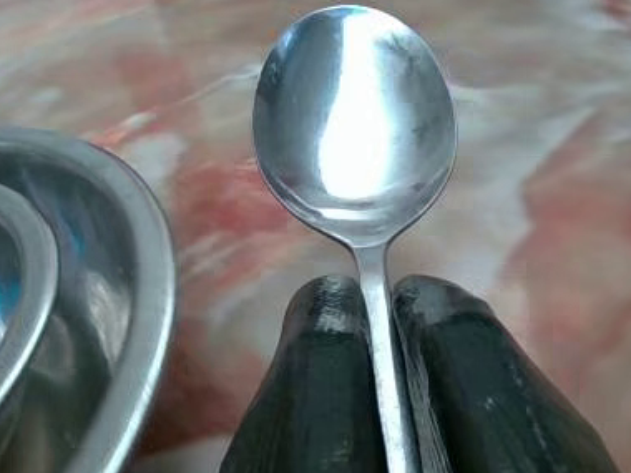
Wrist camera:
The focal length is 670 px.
Question: Order the steel spoon near <354, 112> and the spot at pixel <440, 374> by distance to the camera: which is closest?
A. the spot at pixel <440, 374> B. the steel spoon near <354, 112>
Answer: A

Question: Please tell me the depth of the spot at pixel <611, 199> as seen from the camera.
A. 3.6 in B. 1.6 in C. 7.8 in D. 17.0 in
Answer: C

Question: Depth of the spot at pixel <482, 433> from the viewer?
A. 5.1 in B. 1.2 in C. 2.5 in D. 10.3 in
Answer: C

Question: What is the Euclidean distance between the spot at pixel <533, 138> and the steel spoon near <354, 112>?
A. 4.8 in B. 1.3 in C. 0.7 in D. 2.5 in
Answer: A

